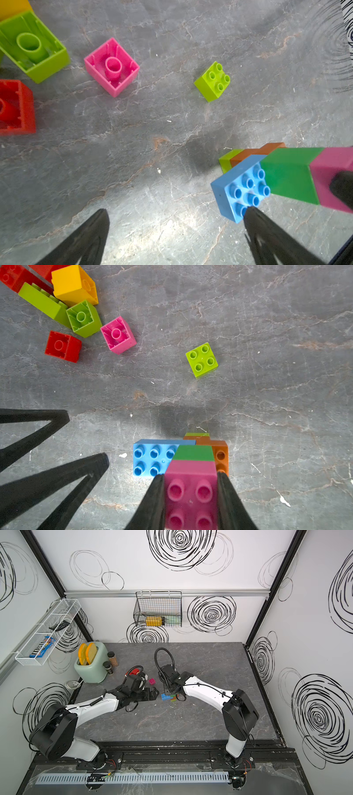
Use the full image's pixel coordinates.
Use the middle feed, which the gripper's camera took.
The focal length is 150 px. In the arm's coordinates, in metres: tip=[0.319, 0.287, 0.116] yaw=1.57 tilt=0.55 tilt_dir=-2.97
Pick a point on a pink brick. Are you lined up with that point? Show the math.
Pink brick: at (190, 497)
Where the gripper would land: (191, 481)
Offset right in the image ≈ 0.001 m
Offset up in the image ≈ -0.003 m
Image right, in the arm's axes = (cos(yaw), sin(yaw)) = (cos(1.57), sin(1.57)) = (0.001, 1.000)
Image up, in the arm's axes = (-sin(yaw), cos(yaw)) = (-1.000, 0.001)
Move = offset right × image right + offset up × image up = 0.001 × (0.001, 1.000) + (-0.003) × (-1.000, 0.001) = (0.003, 0.001) m
Goal = tip + move = (0.319, 0.287) + (0.003, 0.001) = (0.322, 0.288) m
Length of the move = √(0.003² + 0.001²) = 0.003 m
Lined up (within 0.02 m)? 0.003 < 0.02, so yes
